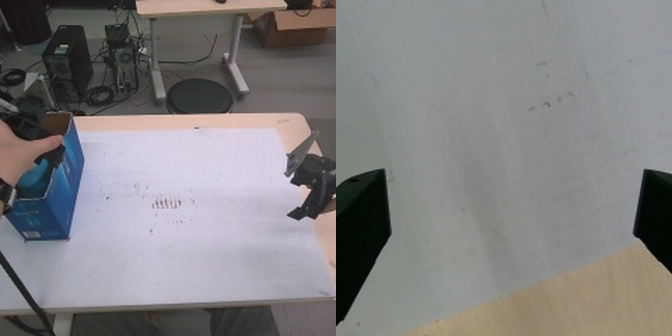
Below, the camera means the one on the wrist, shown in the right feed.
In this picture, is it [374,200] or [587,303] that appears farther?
[587,303]

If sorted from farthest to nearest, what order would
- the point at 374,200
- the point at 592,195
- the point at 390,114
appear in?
the point at 592,195
the point at 390,114
the point at 374,200

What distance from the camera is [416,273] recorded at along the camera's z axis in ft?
0.676

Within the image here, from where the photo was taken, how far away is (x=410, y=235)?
0.204 meters

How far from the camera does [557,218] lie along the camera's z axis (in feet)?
0.713

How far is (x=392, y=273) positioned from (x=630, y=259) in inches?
6.78

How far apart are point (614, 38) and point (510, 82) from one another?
0.258 feet

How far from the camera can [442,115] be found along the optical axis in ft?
0.664

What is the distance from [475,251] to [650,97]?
16.4 centimetres

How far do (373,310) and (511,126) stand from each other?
15.9 centimetres

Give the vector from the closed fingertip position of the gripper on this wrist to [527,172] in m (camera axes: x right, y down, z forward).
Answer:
(0.014, -0.005, 0.100)

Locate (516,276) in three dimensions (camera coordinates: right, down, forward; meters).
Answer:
(0.008, 0.077, 0.215)

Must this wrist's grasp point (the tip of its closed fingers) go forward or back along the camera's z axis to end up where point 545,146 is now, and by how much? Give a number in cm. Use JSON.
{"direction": "forward", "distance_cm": 10.0}

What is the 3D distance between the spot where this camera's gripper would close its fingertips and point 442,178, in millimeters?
102

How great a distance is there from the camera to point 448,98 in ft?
0.664

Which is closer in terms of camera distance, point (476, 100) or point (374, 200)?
point (374, 200)

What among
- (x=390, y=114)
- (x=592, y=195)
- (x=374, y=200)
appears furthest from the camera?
(x=592, y=195)

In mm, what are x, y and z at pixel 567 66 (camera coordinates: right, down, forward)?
(43, -70, 212)

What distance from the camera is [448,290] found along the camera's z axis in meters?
0.210

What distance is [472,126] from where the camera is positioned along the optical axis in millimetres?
206

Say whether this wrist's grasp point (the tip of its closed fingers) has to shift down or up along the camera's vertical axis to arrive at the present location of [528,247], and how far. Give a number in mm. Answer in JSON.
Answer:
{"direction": "down", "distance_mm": 47}

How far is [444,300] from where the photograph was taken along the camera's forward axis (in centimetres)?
21.0

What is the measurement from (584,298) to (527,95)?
0.155 m

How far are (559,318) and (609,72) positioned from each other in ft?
0.595

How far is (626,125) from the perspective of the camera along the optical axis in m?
0.220

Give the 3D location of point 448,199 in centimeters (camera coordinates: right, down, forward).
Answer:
(-3.8, 2.2, 20.6)
